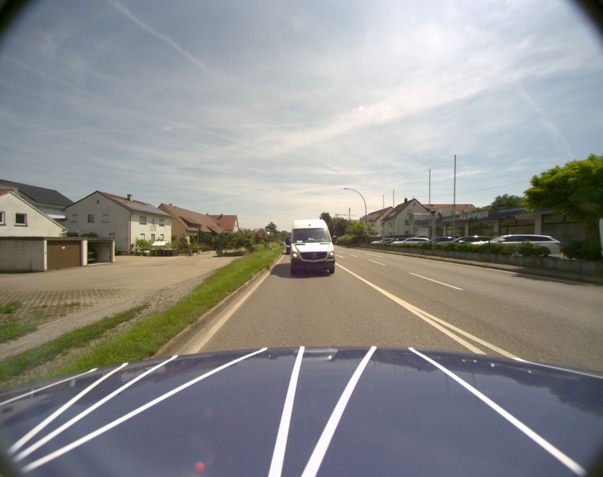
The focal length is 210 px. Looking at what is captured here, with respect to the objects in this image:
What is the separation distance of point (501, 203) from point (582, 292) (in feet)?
181

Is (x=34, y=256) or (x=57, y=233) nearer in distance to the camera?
(x=34, y=256)

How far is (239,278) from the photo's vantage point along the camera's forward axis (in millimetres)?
8127

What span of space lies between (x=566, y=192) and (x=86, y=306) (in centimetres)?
1739

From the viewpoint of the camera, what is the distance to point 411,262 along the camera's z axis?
45.0 feet

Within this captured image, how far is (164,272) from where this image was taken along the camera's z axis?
1488 cm

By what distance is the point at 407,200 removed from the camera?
57.1 meters

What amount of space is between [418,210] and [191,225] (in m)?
55.8

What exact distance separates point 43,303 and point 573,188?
19.2 m

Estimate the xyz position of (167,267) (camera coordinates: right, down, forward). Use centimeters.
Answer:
(-1184, 230, 1850)

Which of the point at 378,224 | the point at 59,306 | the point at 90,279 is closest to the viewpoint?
the point at 59,306

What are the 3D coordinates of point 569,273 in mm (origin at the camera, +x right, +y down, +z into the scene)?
(9917, 1223, 7880)

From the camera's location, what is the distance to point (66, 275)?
1415 centimetres

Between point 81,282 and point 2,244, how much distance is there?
34.4ft

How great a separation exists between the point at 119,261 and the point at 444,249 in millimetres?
32223

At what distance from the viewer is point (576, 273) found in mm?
7647

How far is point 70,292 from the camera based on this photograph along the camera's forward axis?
9066 millimetres

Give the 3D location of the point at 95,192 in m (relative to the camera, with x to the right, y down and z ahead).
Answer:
(-29.85, -6.90, 30.49)

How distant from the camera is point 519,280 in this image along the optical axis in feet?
24.9

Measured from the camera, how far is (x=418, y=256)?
17.6 m

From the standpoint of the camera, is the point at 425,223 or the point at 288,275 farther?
the point at 425,223

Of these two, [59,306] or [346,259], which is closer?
[59,306]

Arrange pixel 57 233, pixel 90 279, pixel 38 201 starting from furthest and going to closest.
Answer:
pixel 38 201
pixel 57 233
pixel 90 279
